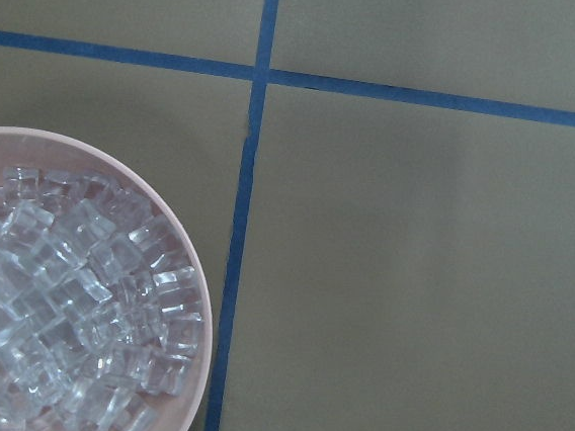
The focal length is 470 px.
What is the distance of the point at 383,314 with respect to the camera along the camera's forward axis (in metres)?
0.326

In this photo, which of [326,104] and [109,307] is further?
[326,104]

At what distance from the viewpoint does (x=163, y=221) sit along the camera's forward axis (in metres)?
0.264

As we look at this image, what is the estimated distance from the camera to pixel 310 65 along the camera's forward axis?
12.88 inches

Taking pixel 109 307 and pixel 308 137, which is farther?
pixel 308 137

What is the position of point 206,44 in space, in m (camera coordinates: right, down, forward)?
(-0.056, -0.119, 0.327)

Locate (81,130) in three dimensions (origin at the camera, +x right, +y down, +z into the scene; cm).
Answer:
(-14.2, -5.9, 32.5)

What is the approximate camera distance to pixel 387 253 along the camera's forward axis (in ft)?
1.072

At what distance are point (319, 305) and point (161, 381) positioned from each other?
0.115 meters

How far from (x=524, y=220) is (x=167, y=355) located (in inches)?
10.08

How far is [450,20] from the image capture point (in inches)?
12.93

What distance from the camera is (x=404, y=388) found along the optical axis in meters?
0.326

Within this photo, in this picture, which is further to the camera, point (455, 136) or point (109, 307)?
point (455, 136)

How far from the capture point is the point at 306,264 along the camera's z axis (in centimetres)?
32.6

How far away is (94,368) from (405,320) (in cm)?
20.2

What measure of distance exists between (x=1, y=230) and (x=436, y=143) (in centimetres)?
28.2

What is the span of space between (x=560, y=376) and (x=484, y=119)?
0.190 m

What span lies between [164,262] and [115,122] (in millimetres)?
117

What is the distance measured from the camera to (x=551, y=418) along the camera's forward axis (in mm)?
326

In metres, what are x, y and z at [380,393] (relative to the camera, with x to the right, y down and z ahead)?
(0.065, 0.125, 0.325)

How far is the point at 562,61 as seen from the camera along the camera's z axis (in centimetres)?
32.9
